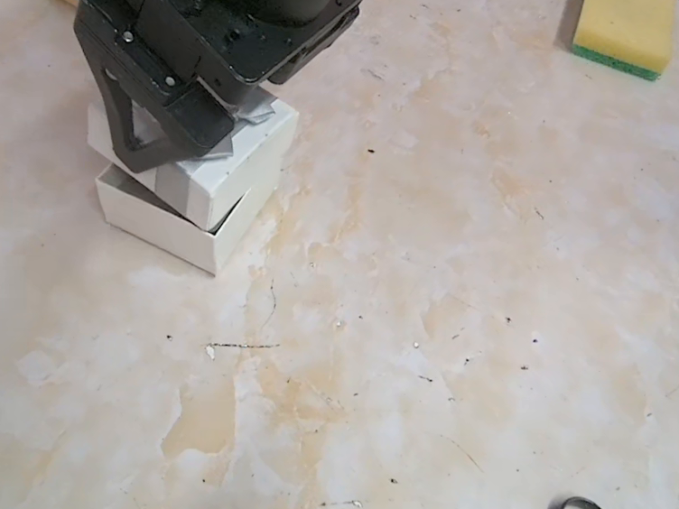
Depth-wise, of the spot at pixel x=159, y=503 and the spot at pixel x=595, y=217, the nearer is the spot at pixel x=159, y=503.
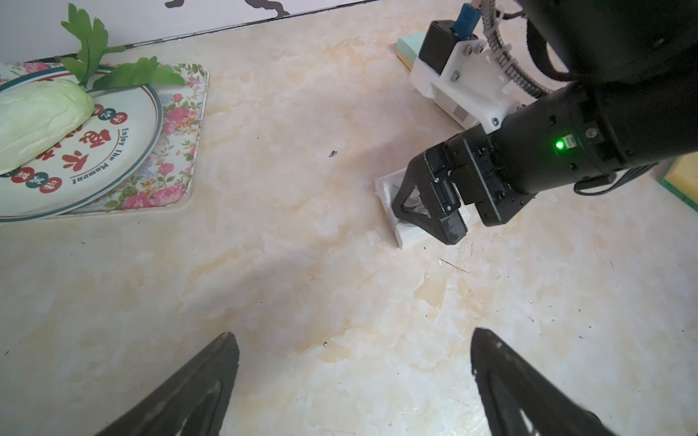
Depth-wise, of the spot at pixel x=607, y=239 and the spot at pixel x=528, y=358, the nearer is the spot at pixel x=528, y=358.
